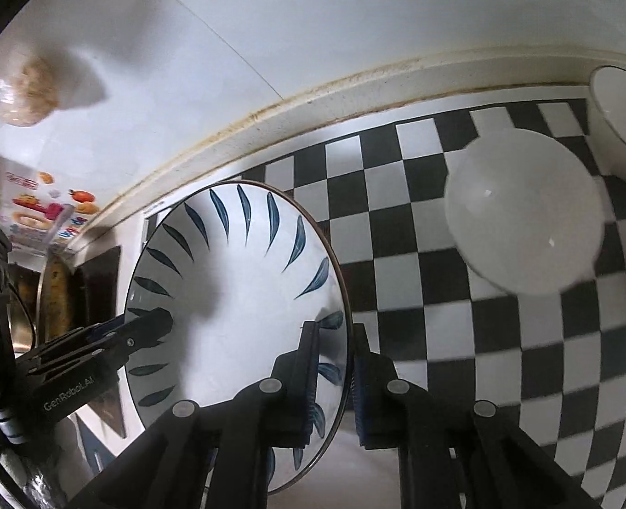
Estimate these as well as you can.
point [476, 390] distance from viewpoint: 159 mm
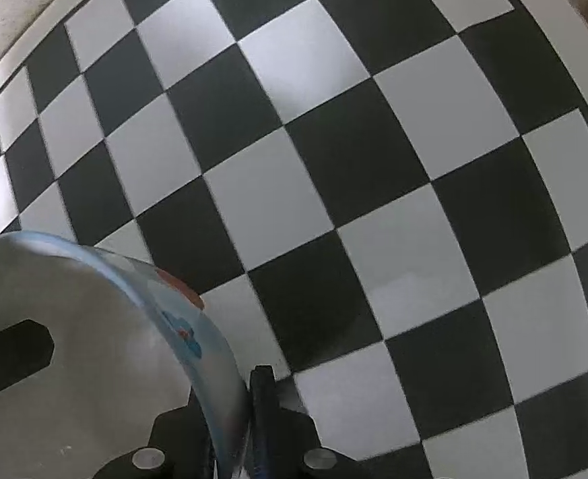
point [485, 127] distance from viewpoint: 138 mm
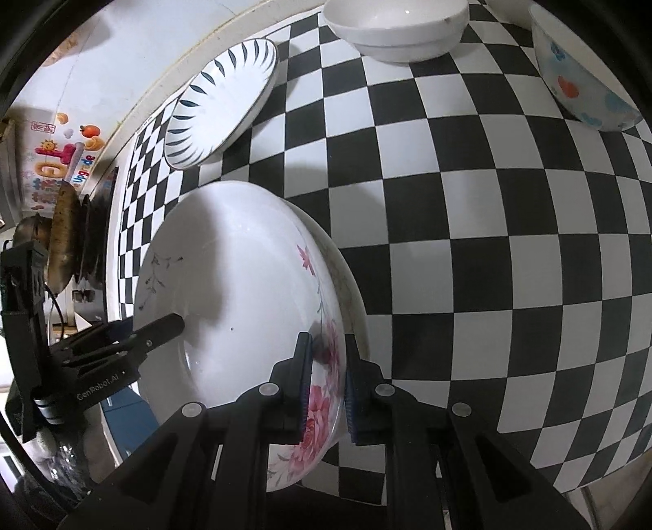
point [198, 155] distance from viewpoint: 219 mm
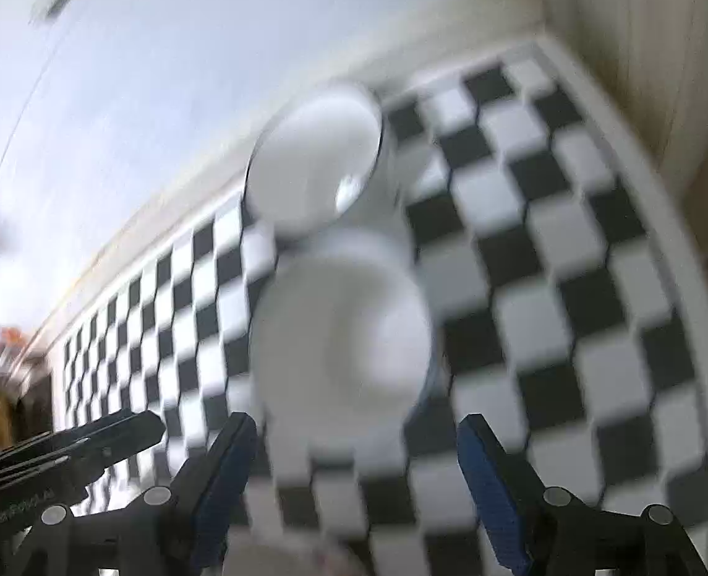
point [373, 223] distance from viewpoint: 250 mm
